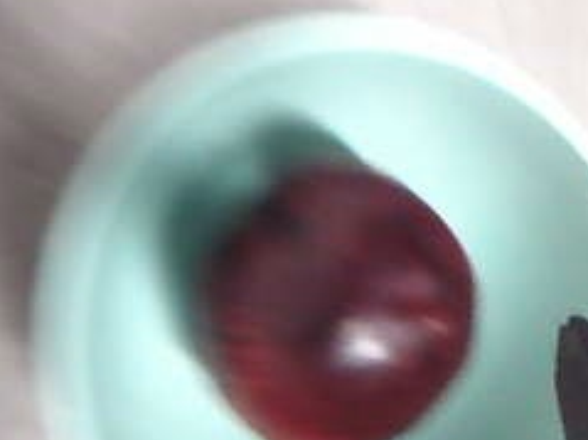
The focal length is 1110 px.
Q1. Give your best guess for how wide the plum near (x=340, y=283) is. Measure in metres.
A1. About 0.054 metres across.

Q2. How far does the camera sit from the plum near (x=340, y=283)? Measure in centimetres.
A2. 21.0 centimetres.

